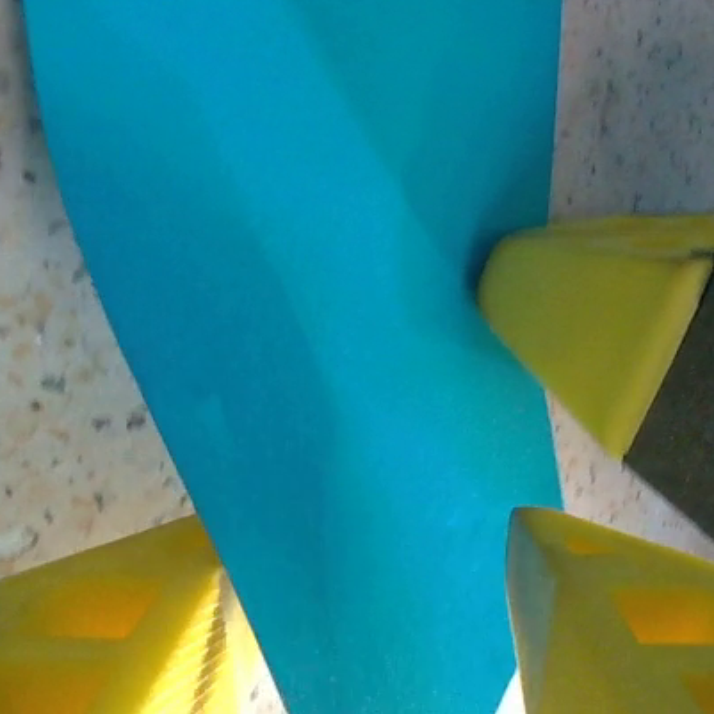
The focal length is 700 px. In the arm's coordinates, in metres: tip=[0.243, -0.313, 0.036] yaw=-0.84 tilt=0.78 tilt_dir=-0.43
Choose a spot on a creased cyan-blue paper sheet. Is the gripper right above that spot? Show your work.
Creased cyan-blue paper sheet: at (294, 59)
Spot straight below the gripper: (282, 481)
Gap right in the image ≈ 0.005 m
Gap up in the image ≈ 0.065 m
Image right, in the arm's axes = (cos(yaw), sin(yaw)) = (cos(-0.84), sin(-0.84)) = (0.667, -0.745)
Image up, in the arm's axes = (-sin(yaw), cos(yaw)) = (0.745, 0.667)
Move = gap right × image right + gap up × image up = 0.005 × (0.667, -0.745) + 0.065 × (0.745, 0.667) = (0.052, 0.040) m
New position = tip + move = (0.243, -0.313) + (0.052, 0.040) = (0.295, -0.273) m
Length of the move = √(0.052² + 0.040²) = 0.066 m
Lined up (within 0.02 m)? 0.066 ≥ 0.02, so no
